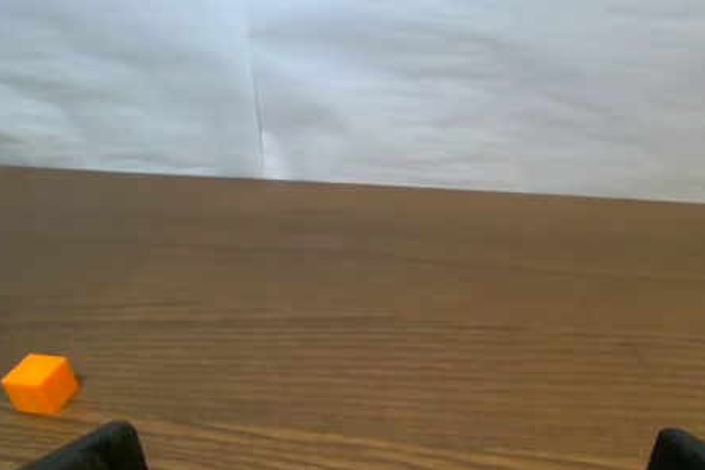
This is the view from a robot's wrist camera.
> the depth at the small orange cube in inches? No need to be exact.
13
